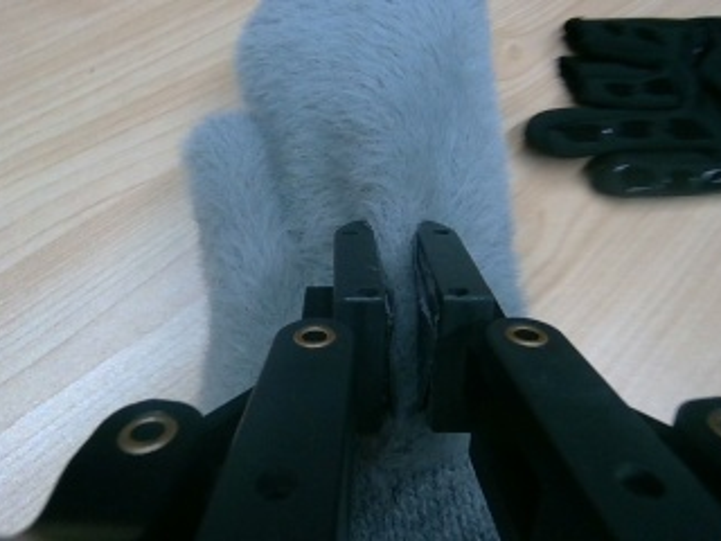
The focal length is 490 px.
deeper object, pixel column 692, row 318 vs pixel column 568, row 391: pixel column 692, row 318
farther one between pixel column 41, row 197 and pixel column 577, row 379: pixel column 41, row 197
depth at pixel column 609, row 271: 189 millimetres
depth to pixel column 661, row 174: 194 millimetres
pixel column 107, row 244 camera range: 170 millimetres
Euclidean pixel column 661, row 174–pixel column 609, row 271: 45 millimetres
